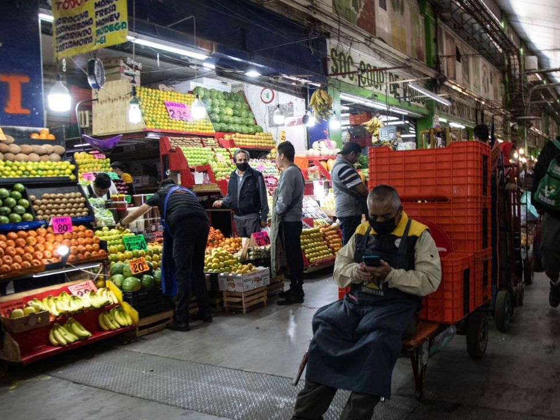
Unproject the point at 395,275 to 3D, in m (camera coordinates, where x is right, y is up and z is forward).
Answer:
(0.76, -0.43, 3.27)

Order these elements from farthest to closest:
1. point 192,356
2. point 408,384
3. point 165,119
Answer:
point 165,119 > point 192,356 > point 408,384

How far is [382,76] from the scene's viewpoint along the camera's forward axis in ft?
48.6

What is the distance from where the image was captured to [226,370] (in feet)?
14.5

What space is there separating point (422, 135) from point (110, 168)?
661 cm

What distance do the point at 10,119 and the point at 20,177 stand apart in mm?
819

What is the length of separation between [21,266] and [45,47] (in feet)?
30.5

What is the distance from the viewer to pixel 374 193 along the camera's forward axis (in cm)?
341

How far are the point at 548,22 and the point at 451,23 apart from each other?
3512 mm

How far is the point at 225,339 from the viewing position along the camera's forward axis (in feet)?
17.6

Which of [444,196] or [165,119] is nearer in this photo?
[444,196]

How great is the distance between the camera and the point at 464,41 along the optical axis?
20.8 meters

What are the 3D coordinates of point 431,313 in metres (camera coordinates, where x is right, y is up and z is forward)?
(1.15, -0.79, 3.78)

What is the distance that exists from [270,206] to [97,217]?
11.6ft

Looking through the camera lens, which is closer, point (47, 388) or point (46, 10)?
point (47, 388)

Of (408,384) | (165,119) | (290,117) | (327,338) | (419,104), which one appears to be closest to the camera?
(327,338)

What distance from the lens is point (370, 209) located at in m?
3.41

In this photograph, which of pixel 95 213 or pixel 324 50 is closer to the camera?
pixel 95 213

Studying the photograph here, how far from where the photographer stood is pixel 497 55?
80.1ft

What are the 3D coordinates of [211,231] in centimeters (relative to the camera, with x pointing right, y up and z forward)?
(-114, -36, 837)

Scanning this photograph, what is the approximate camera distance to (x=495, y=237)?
191 inches

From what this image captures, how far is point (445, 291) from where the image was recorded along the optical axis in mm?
3703

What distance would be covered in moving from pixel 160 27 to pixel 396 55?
8288mm
